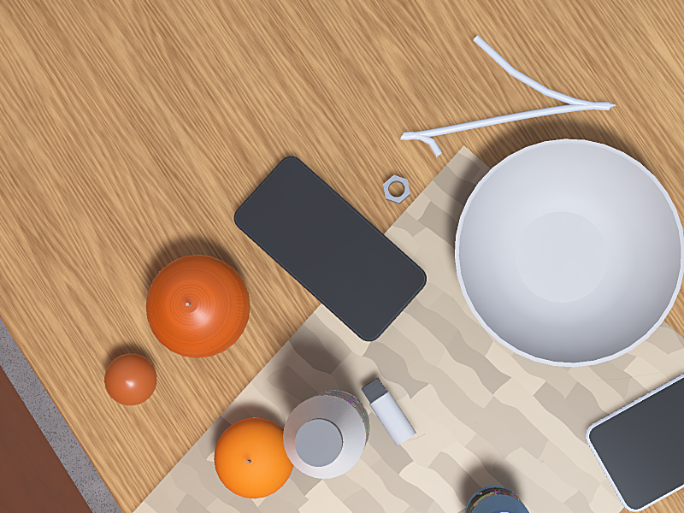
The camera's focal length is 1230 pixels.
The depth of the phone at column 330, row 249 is ninety-five centimetres.
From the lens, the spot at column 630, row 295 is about ninety-three centimetres away.
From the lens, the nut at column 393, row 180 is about ninety-five centimetres away.
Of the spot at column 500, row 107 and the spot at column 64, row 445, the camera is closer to the spot at column 500, row 107.
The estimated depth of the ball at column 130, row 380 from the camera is ninety-two centimetres.
